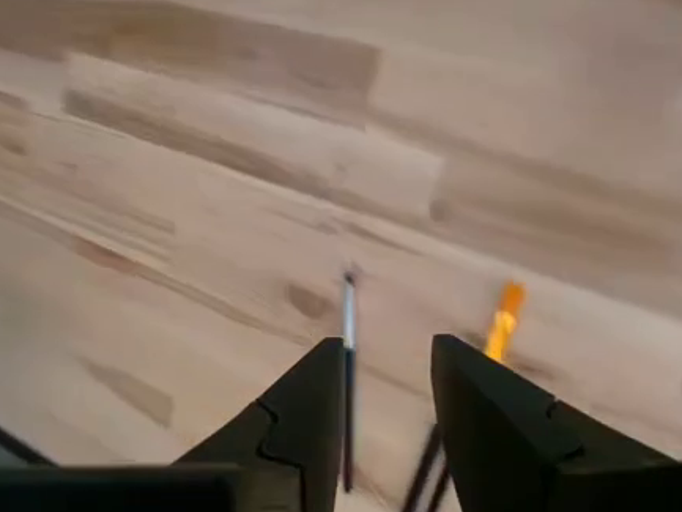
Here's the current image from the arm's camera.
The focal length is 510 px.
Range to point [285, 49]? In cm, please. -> 29.7 centimeters.
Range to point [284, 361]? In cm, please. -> 34.5 centimeters.
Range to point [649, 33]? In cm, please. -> 22.1 centimeters.
